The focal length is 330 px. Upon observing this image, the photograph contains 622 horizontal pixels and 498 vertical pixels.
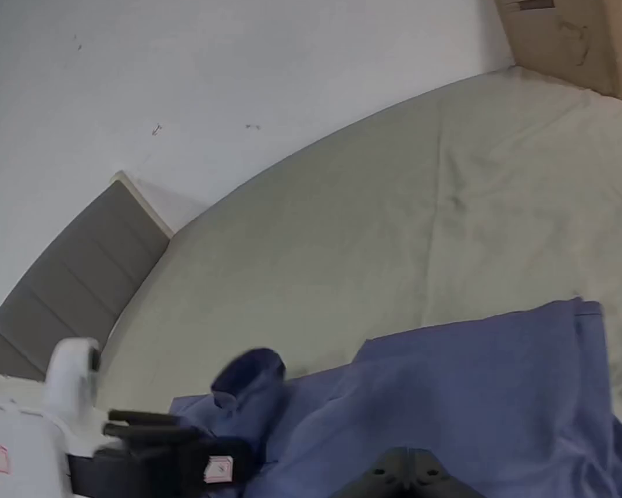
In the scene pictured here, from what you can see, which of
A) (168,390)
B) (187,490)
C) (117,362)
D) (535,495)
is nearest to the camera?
(535,495)

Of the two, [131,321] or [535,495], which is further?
[131,321]

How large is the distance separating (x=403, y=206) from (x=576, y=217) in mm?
235

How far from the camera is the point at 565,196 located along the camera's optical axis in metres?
0.29

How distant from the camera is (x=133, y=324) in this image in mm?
826

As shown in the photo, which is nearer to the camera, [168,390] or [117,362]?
[168,390]

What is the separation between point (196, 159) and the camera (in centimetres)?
126.7

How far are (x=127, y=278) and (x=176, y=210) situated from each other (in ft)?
1.26

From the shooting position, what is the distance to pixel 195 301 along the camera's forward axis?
2.090 ft

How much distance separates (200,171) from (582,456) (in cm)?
138.9

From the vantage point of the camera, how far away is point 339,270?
0.41 metres

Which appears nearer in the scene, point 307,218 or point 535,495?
point 535,495

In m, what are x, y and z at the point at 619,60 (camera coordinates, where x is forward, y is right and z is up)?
(0.370, 0.520, 0.403)

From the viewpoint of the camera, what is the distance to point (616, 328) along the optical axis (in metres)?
0.16

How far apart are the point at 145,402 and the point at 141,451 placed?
0.39 metres

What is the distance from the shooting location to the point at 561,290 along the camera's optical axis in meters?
0.21

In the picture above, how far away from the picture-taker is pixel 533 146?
404mm

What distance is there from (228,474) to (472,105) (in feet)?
2.68

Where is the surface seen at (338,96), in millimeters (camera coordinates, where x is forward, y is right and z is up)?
(1082, 68, 523)

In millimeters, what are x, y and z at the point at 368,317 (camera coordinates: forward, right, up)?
(320, 56, -68)

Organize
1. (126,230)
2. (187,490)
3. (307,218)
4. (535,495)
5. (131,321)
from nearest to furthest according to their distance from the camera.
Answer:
(535,495) < (187,490) < (307,218) < (131,321) < (126,230)

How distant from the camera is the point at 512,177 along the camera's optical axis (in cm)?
37.0

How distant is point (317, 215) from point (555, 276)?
16.63 inches
